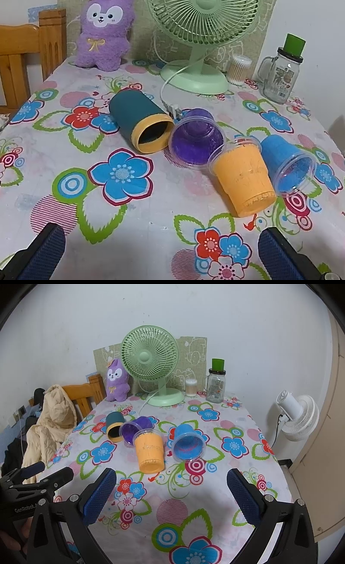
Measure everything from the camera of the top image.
> Determine whether the purple plush toy at (104, 30) is located at a distance greater than 40 centimetres from the camera.
A: No B: Yes
B
> Next: depth of the green desk fan at (203, 19) minus depth of the orange cup at (245, 180).
A: 13.4 centimetres B: 6.3 centimetres
A
> Tell me the distance between the camera and the dark teal cup at (139, 121).
A: 30.6 centimetres B: 15.3 centimetres
A
> Camera-to-spot at (134, 205) range?
A: 5.6 centimetres B: 26.3 centimetres C: 12.2 centimetres D: 56.7 centimetres
B
> Distance of the spot at (220, 105) from the lens?
A: 33.0 centimetres B: 21.9 centimetres C: 14.6 centimetres D: 49.6 centimetres
D
> When you look at this photo, can you tell me which of the two, the purple cup at (197, 136) or the blue cup at (288, 165), is positioned farther away from the camera that took it?
A: the blue cup B: the purple cup
B
> From this vantage point, how far off is the spot at (111, 201)?
A: 25.9 centimetres B: 16.8 centimetres
A
